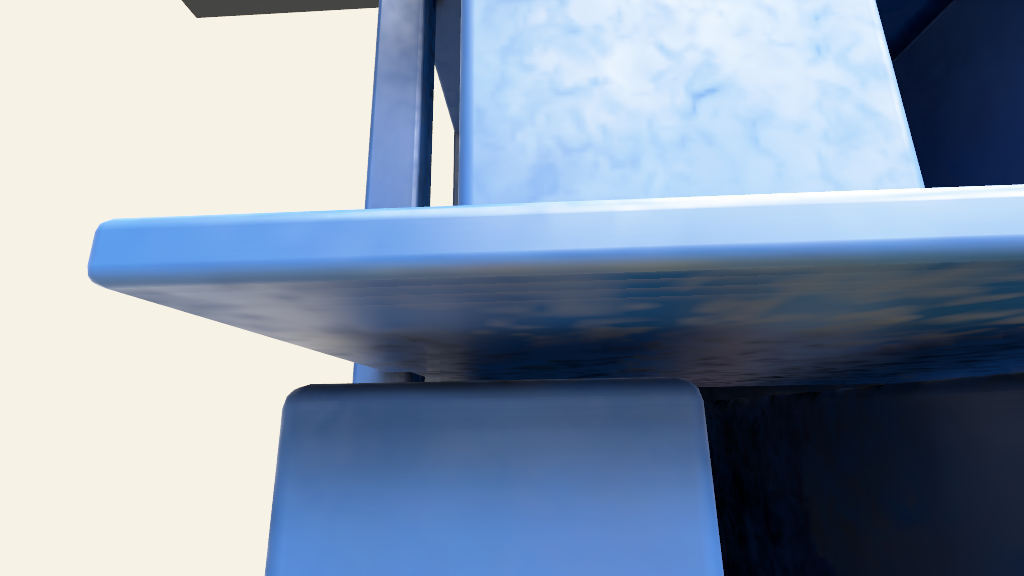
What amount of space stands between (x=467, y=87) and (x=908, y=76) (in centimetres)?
83.6

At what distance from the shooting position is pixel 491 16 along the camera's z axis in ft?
1.370

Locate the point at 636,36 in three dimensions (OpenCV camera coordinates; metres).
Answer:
(0.105, -0.212, 0.404)

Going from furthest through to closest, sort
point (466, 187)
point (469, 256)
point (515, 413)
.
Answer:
point (466, 187), point (515, 413), point (469, 256)

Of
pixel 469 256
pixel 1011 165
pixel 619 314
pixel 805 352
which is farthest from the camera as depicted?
pixel 1011 165

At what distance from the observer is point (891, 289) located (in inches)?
8.47

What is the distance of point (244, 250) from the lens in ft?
0.610

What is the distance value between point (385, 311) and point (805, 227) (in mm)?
187

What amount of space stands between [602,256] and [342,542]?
219 millimetres

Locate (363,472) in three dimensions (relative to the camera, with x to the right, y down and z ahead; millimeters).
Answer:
(-86, 107, 277)

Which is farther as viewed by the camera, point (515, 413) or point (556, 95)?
point (556, 95)

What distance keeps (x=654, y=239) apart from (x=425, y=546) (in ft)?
0.685

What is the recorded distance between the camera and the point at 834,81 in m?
0.383

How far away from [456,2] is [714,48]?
0.532m

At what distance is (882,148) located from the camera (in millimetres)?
366

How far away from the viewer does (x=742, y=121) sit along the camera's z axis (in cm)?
37.8

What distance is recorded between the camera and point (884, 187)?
1.174 ft

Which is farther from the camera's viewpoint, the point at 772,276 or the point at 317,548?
the point at 317,548

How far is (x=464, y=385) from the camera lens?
29.3 cm

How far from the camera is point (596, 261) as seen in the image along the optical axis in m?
0.179

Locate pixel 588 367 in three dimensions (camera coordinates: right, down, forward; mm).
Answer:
(86, 89, 536)

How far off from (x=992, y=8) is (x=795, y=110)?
1.884ft
